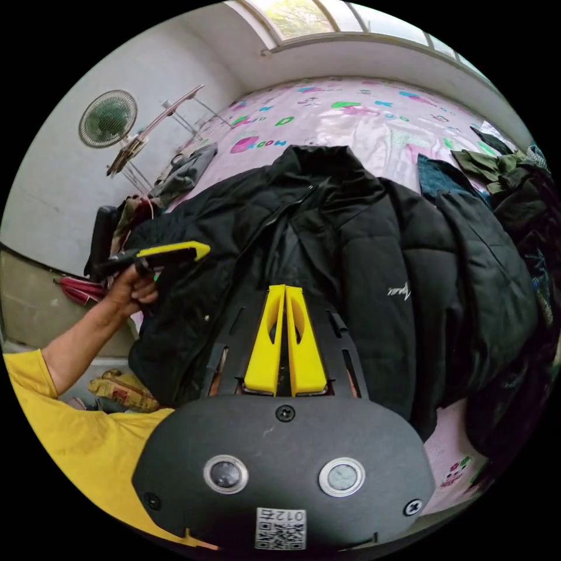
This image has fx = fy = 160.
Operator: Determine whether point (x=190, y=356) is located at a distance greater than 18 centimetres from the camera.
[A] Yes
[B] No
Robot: A
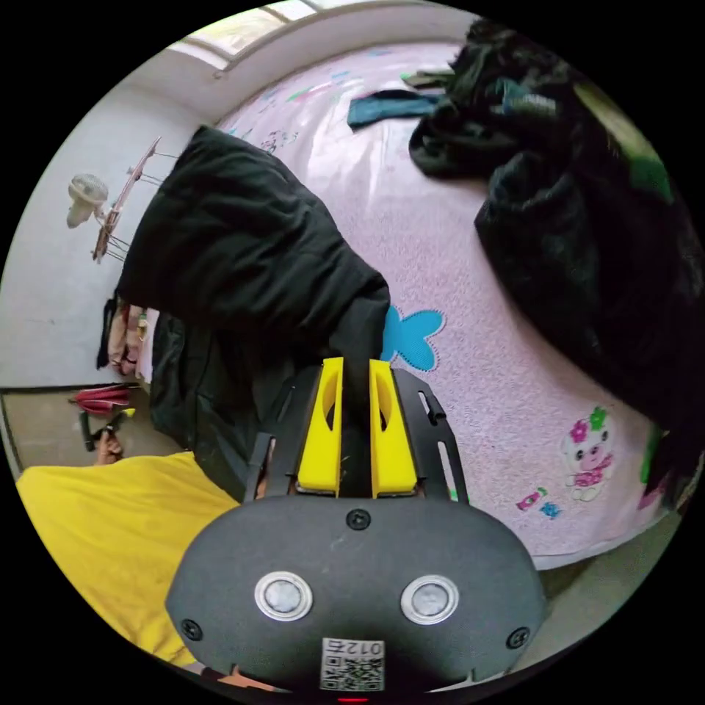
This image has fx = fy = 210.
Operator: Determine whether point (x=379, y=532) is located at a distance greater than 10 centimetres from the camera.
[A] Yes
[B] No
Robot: B
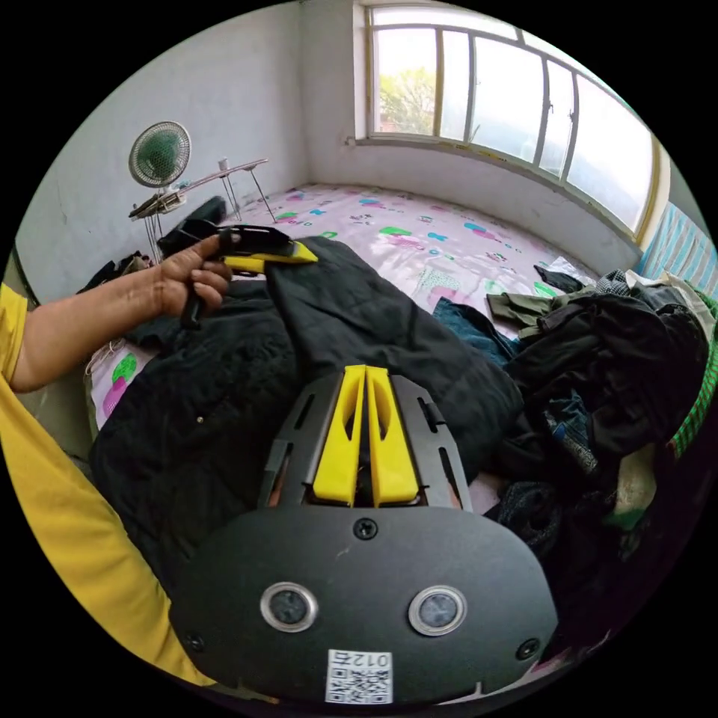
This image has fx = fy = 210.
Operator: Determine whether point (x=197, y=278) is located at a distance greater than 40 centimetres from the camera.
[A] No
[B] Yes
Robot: A
